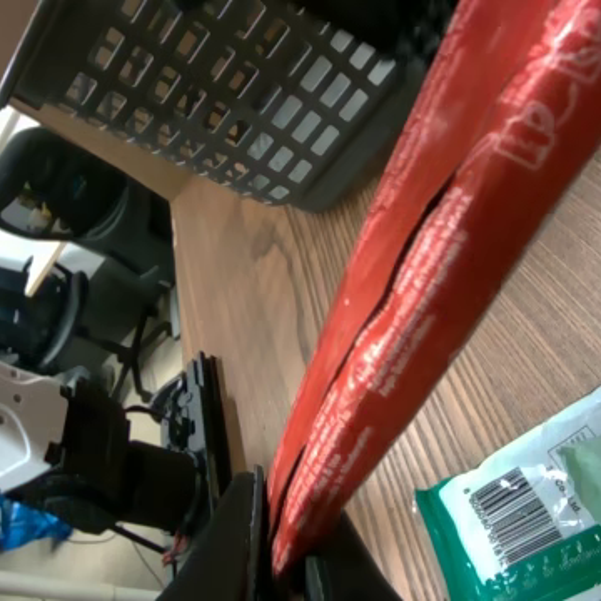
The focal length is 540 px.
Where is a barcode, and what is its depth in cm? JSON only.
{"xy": [511, 511], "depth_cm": 25.3}
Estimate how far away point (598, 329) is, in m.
0.269
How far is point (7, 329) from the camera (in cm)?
230.7
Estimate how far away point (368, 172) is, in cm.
47.8
